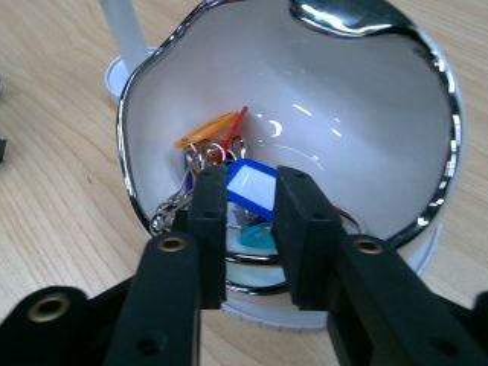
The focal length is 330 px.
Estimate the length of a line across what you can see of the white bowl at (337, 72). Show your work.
Actual size: about 12.5 cm
Opposite edges: (124, 92), (460, 145)
Apparent size = sqrt((460 - 124)^2 + (145 - 92)^2) = 340 px
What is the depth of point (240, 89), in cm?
17.7
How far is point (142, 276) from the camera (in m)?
0.063
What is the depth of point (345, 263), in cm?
6.9
